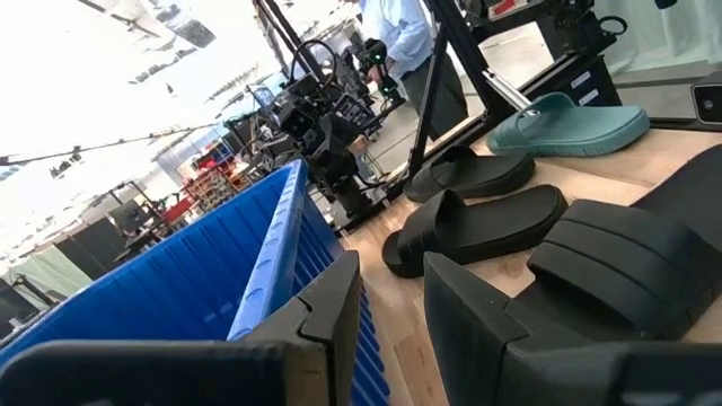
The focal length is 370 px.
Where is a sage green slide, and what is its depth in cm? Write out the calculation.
Pixel: (557, 129)
Edges: (500, 124), (649, 124)
Span in the image = 649 - 500 = 149 px
Real span: about 21.2 cm
Distance from the camera = focal length * real span / span in the image = 370 * 21.2 / 149 = 52.6 cm
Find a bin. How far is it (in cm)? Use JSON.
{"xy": [209, 282], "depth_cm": 59.9}
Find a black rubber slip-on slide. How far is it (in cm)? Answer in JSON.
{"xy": [480, 176], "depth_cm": 55.5}
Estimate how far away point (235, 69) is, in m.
5.305
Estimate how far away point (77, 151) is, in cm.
506.2
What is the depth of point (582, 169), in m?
0.465
